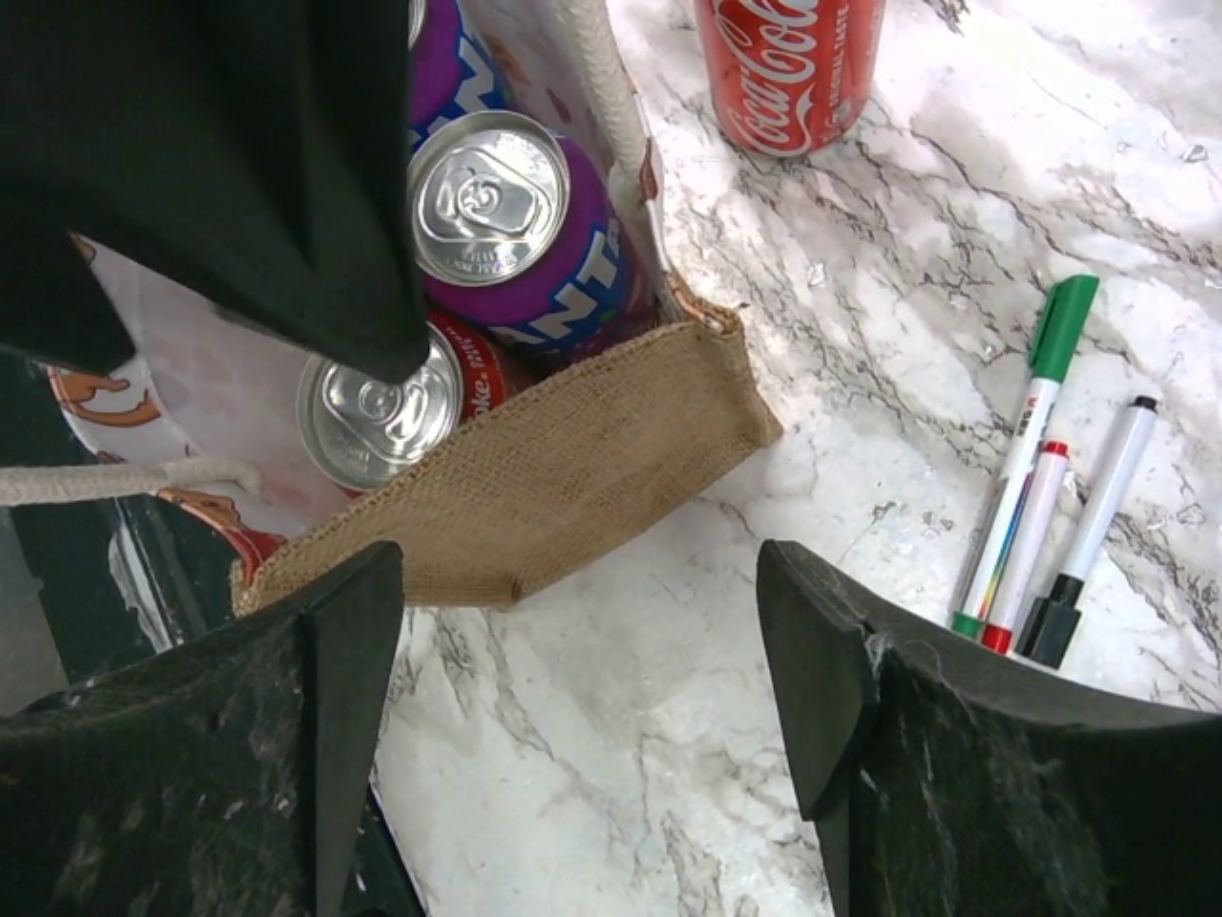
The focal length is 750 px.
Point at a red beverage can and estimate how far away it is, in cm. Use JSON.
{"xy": [791, 62], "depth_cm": 24.8}
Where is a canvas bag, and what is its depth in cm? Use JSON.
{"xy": [575, 467], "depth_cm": 20.8}
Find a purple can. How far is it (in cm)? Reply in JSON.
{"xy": [524, 249], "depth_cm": 21.5}
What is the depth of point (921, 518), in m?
0.29
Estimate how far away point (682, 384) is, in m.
0.19
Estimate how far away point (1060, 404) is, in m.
0.28
